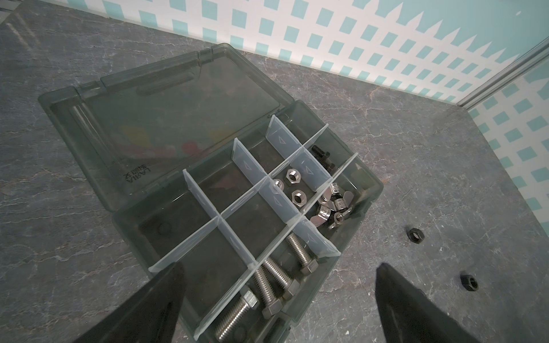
If the box drawn around the silver nut @ (292, 174) is expanded until it covers the box lid too, which vertical edge of the box stays where it was, the right or left one? Answer in JSON.

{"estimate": "right"}

To push the silver nut @ (292, 174) toward the box lid, should I put my hand on the left or right side of the silver nut @ (292, 174), as seen from the camera? Answer in JSON.

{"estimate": "right"}

